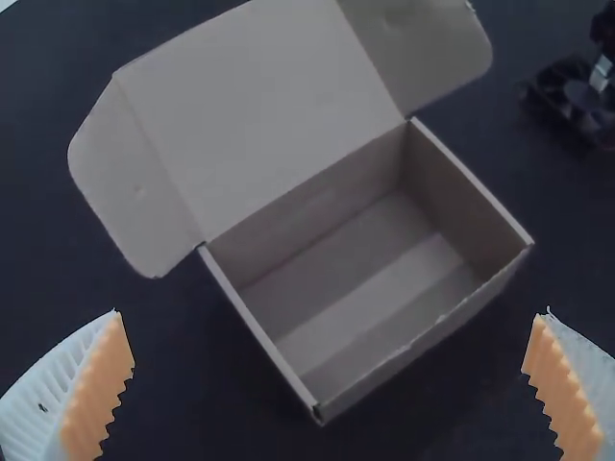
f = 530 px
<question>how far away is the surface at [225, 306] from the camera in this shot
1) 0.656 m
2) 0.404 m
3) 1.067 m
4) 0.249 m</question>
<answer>2</answer>
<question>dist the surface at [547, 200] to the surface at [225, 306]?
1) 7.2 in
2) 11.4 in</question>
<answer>2</answer>
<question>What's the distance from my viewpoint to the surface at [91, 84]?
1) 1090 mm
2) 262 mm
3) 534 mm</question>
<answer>3</answer>
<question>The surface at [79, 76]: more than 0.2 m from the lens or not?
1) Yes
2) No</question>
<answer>1</answer>
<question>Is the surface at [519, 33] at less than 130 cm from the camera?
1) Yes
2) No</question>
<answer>1</answer>
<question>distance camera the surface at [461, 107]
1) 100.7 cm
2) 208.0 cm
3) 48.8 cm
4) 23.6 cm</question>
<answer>3</answer>
